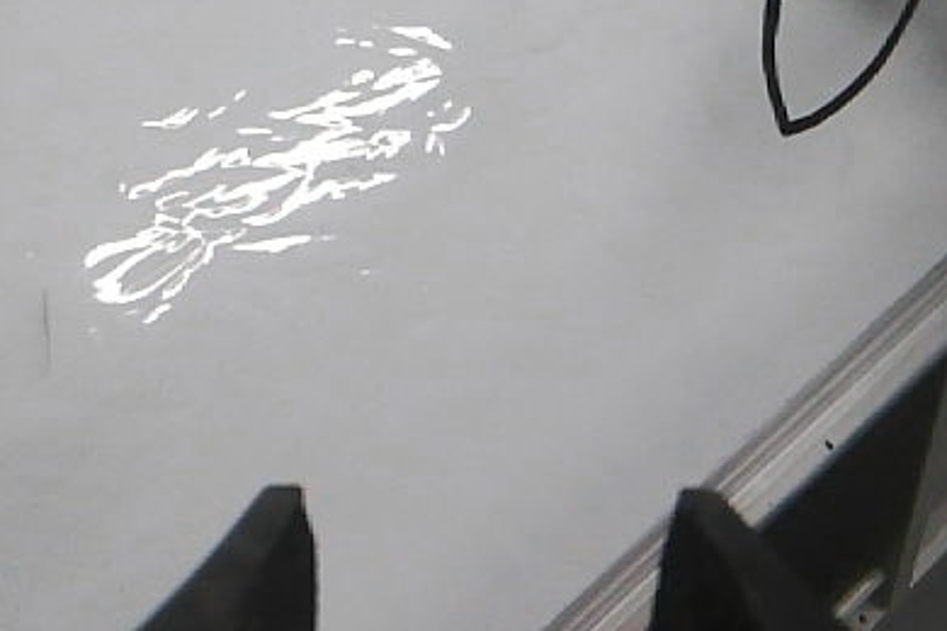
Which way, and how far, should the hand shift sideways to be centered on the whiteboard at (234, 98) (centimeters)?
left 5.1
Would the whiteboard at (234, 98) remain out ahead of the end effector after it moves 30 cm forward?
No.
